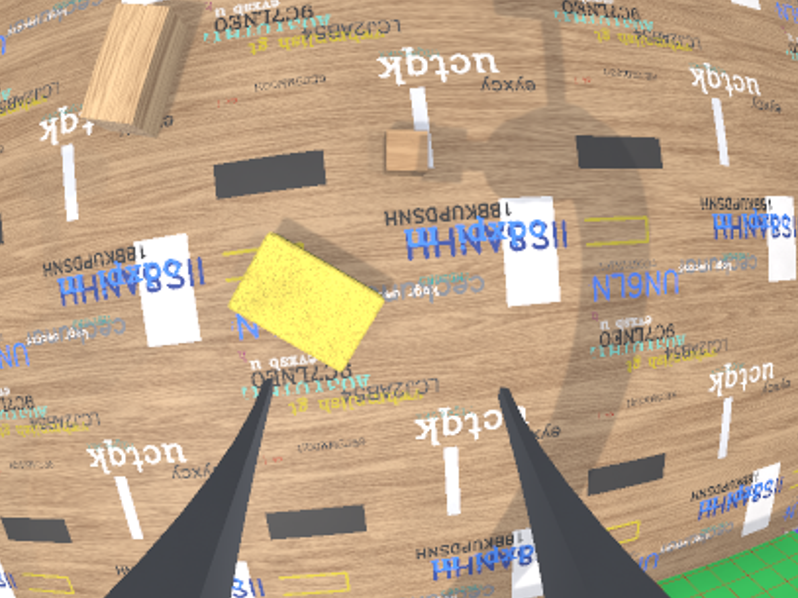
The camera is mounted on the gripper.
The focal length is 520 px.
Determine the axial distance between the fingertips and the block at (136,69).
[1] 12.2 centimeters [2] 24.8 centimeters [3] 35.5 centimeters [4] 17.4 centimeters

2

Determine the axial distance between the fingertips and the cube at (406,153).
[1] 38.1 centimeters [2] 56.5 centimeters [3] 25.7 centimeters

3

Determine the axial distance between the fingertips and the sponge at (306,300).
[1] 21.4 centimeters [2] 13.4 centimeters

1

